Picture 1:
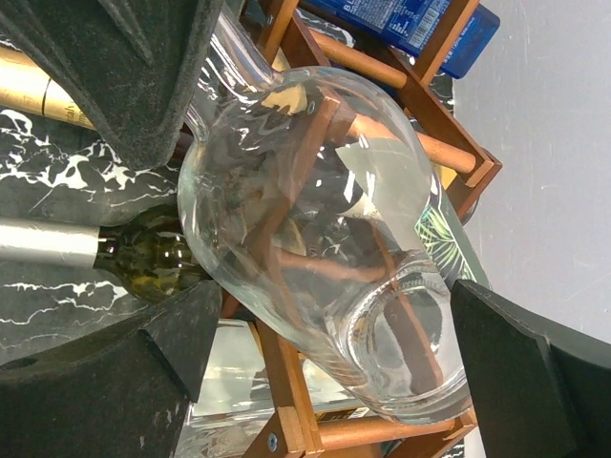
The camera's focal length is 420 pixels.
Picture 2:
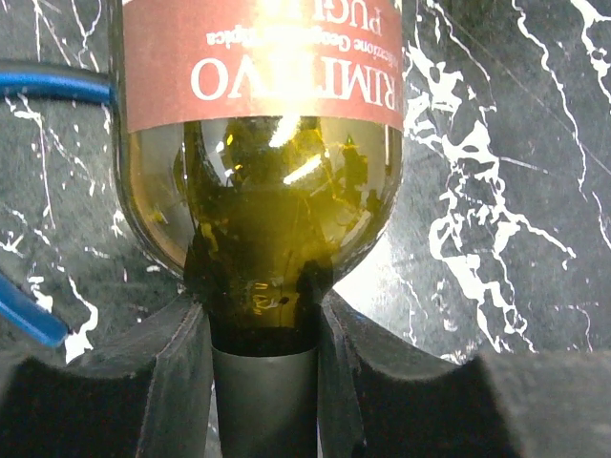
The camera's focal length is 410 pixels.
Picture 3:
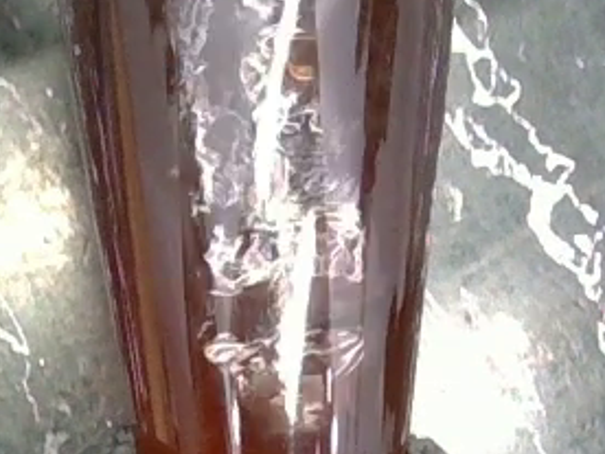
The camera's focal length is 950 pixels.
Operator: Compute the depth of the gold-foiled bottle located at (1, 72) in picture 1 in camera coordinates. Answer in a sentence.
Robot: It's about 20.8 centimeters away.
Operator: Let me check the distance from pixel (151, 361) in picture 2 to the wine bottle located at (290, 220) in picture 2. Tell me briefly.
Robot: Straight line: 3.8 centimeters.
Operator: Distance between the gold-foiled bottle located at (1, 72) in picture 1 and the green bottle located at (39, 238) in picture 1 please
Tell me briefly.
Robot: Estimated: 9.4 centimeters.
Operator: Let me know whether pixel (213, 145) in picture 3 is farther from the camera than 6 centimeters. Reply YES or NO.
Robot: YES
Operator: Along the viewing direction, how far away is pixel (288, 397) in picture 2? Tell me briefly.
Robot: 10.0 centimeters from the camera.
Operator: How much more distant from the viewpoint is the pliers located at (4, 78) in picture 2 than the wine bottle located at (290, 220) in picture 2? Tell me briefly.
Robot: 6.3 centimeters behind.
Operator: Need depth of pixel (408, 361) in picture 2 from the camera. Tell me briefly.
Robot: Roughly 7.4 centimeters from the viewpoint.
